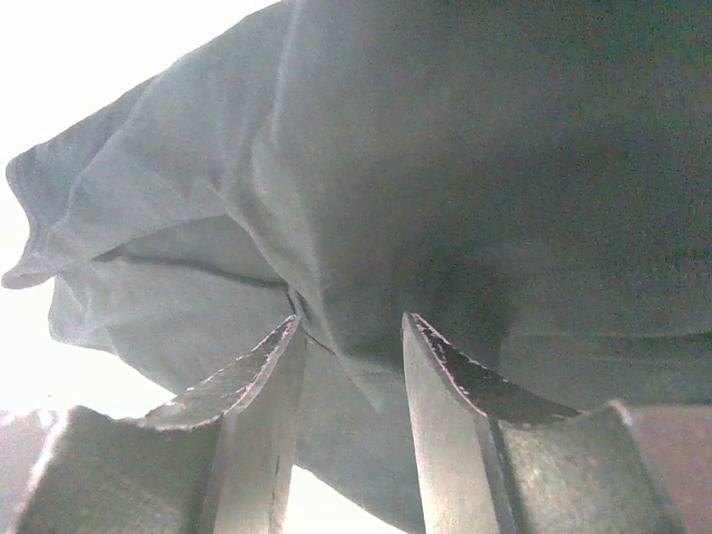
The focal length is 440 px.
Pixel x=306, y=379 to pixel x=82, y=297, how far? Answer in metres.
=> 0.280 m.
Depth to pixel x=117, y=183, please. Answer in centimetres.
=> 28.9 cm.
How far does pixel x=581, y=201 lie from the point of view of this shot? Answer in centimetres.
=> 14.1 cm.
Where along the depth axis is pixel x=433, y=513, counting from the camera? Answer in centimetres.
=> 9.4 cm.
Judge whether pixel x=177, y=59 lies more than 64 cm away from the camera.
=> No.
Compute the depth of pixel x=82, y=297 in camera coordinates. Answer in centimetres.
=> 40.4 cm.
